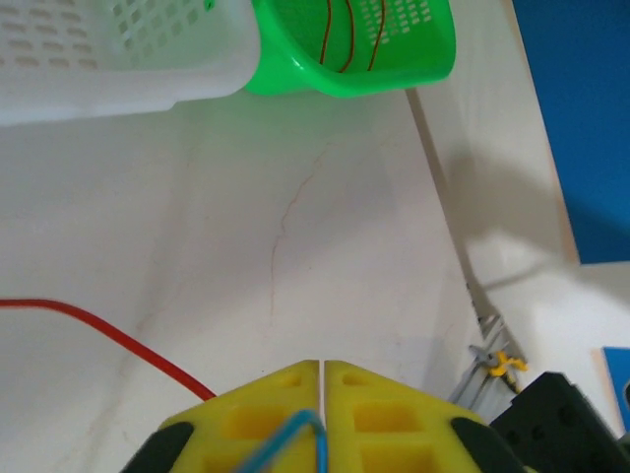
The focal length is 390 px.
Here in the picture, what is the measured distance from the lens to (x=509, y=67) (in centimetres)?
48.8

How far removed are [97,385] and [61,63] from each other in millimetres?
190

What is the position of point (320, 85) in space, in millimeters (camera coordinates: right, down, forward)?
(3, -98, 251)

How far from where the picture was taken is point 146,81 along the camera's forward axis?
15.8 centimetres

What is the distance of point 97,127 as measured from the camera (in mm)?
240

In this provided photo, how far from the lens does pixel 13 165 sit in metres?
0.21

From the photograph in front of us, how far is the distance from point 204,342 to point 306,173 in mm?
175

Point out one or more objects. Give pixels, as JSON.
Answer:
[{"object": "red cable", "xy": [117, 332]}, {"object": "blue cable", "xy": [284, 433]}]

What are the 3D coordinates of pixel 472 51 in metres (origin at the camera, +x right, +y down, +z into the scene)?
(0.207, -0.244, 0.508)

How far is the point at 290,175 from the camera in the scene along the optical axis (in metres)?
0.35

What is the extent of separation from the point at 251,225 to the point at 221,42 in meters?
0.14

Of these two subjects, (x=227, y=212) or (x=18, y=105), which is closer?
(x=18, y=105)

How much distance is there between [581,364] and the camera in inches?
22.04

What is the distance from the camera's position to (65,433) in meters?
0.21

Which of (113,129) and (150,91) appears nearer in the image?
(150,91)

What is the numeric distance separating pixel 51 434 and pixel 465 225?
0.56 m

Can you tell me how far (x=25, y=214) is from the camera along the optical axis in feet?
0.69

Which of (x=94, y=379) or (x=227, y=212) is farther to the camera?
(x=227, y=212)
